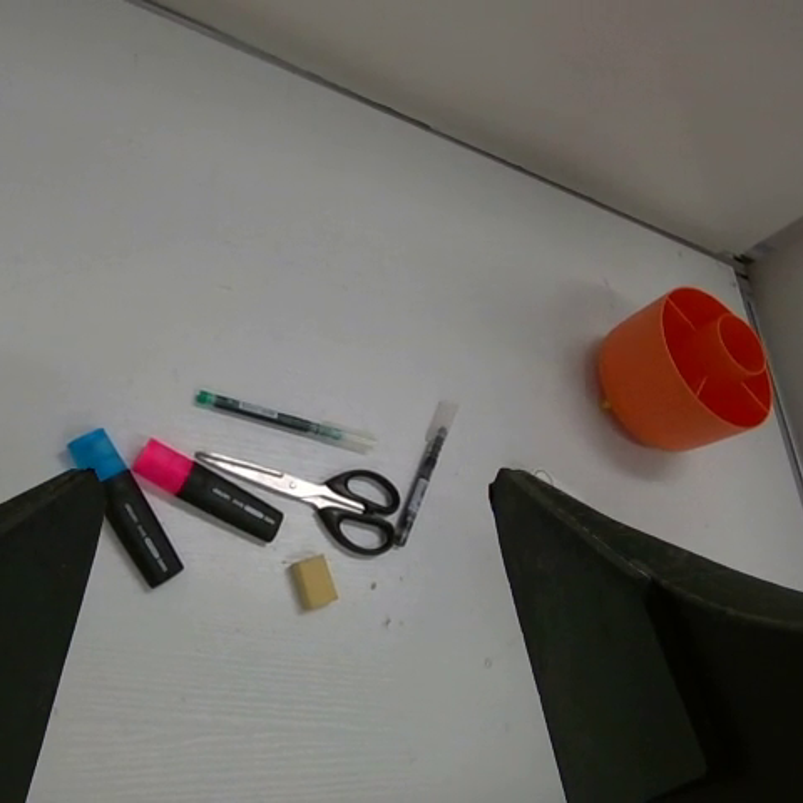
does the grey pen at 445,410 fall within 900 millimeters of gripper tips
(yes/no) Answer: yes
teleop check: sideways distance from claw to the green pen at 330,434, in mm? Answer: Best guess: 13 millimeters to the right.
